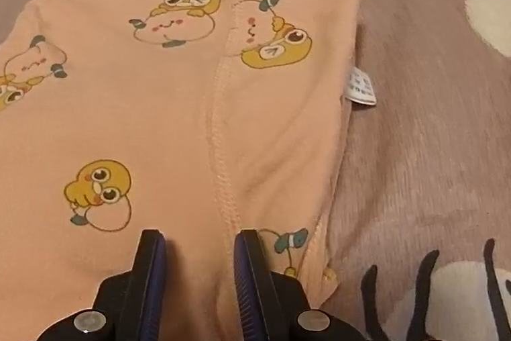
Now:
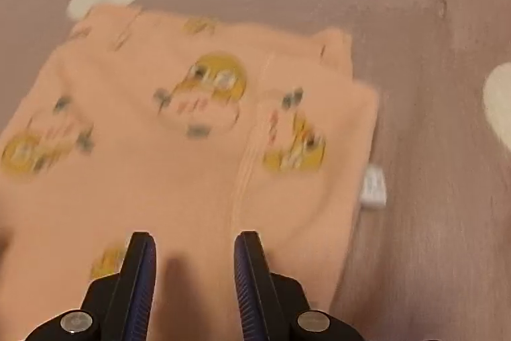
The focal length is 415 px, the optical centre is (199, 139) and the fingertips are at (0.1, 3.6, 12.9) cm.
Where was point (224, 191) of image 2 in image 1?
[203, 92]
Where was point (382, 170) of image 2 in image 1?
[369, 75]
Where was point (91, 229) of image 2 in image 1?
[65, 145]
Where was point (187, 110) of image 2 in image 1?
[162, 27]
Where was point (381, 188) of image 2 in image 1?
[370, 89]
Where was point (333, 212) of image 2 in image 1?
[322, 98]
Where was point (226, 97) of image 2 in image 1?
[201, 12]
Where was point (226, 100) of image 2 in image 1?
[202, 14]
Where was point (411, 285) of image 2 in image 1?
[416, 177]
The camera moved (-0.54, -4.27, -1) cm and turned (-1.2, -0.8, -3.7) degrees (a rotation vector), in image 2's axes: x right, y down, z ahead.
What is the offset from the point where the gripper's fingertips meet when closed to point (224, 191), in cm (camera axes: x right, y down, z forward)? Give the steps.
Match in image 1: (203, 92)
Lens distortion: small
With the camera's turn undone = (203, 92) rotated by (1.2, 0.8, 3.7) degrees = (212, 84)
Shift in y = 84 - 191 = -107 px
Pixels from centre = 84 - 139 = -55 px
Depth = (focal length * move down - pixels from centre * move ahead) / shift = (415 * (-4.27) - (-55) * (-1)) / (-107) = (-1772.05 - 55) / (-107) = -1827.05 / (-107) = 17.1 cm
Right of the camera = (x - centre x) * depth / focal length = (224 - 199) * 17.1 / 415 = 1.0 cm
Down from the camera = (y - centre y) * depth / focal length = (191 - 139) * 17.1 / 415 = 2.1 cm
Offset = (right, down, depth) - fingertips = (1.0, 2.1, 17.1) - (0.1, 3.6, 12.9) = (0.9, -1.5, 4.2) cm
Between the fingers? no
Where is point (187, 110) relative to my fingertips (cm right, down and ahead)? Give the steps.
Match in image 1: (162, 27)
Lens distortion: small
With the camera's turn undone = (162, 27) rotated by (1.2, 0.8, 3.7) degrees = (175, 16)
Shift in y = 16 - 110 = -94 px
Pixels from centre = 16 - 139 = -123 px
Depth = (focal length * move down - pixels from centre * move ahead) / shift = (415 * (-4.27) - (-123) * (-1)) / (-94) = (-1772.05 - 123) / (-94) = -1895.05 / (-94) = 20.2 cm
Right of the camera = (x - centre x) * depth / focal length = (187 - 199) * 20.2 / 415 = -0.6 cm
Down from the camera = (y - centre y) * depth / focal length = (110 - 139) * 20.2 / 415 = -1.4 cm
Offset = (right, down, depth) - fingertips = (-0.6, -1.4, 20.2) - (0.1, 3.6, 12.9) = (-0.7, -5.0, 7.3) cm
Between the fingers? no
